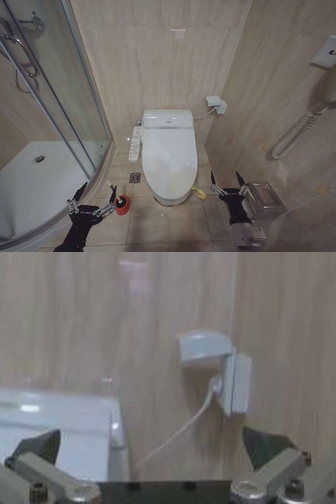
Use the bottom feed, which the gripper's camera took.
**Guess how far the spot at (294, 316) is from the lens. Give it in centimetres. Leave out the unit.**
65.4

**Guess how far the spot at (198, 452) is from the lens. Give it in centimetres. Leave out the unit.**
98.7

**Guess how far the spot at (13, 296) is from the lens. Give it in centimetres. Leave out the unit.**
89.1

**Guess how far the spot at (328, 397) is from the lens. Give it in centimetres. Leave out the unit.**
55.6

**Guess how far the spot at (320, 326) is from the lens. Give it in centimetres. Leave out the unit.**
57.7

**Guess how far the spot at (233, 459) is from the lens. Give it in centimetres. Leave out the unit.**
96.2

